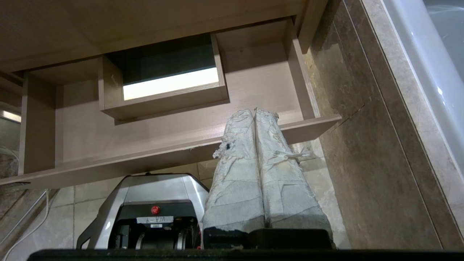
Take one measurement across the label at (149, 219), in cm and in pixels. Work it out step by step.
Real span ~ 12.3 cm
Opposite edges: (136, 220), (173, 219)
Span in the image = sqrt((173 - 136)**2 + (220 - 219)**2) = 37 px
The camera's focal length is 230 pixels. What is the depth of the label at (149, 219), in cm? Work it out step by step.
Distance = focal length * real span / span in the image = 230 * 12.3 / 37 = 76.5 cm
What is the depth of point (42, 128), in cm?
79.0
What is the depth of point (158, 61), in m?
0.933
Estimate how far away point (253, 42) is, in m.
0.858
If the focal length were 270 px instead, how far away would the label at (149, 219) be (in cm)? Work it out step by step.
Distance = focal length * real span / span in the image = 270 * 12.3 / 37 = 89.8 cm
